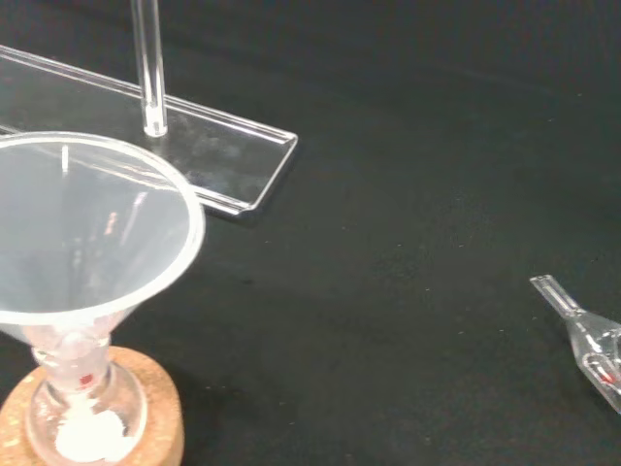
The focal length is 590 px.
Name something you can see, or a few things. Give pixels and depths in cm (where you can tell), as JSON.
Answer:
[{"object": "cork ring", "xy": [154, 427]}, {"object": "small glass scoop", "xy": [586, 340]}, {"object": "clear funnel", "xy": [81, 227]}, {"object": "small round-bottom flask", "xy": [85, 416], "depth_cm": 25.1}, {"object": "clear rack", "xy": [209, 154]}]

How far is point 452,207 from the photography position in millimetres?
447

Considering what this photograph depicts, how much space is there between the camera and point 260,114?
0.502m

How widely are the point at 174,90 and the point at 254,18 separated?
0.159 m

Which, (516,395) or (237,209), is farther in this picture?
(237,209)

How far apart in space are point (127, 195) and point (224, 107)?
0.984 ft

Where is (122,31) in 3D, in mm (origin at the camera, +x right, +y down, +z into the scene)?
(-181, -192, 567)

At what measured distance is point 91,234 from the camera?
0.726ft

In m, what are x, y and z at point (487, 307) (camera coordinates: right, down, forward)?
(0.112, 0.047, 0.381)

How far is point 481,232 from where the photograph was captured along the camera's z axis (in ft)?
1.413

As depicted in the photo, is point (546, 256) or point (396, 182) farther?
point (396, 182)

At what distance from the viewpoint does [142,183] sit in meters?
0.217

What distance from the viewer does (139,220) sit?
216 millimetres

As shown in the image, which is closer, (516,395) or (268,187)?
(516,395)

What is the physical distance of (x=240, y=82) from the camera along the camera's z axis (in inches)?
20.99

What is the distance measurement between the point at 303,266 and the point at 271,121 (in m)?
0.161

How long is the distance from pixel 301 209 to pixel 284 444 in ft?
0.576

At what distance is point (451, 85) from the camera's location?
1.875ft
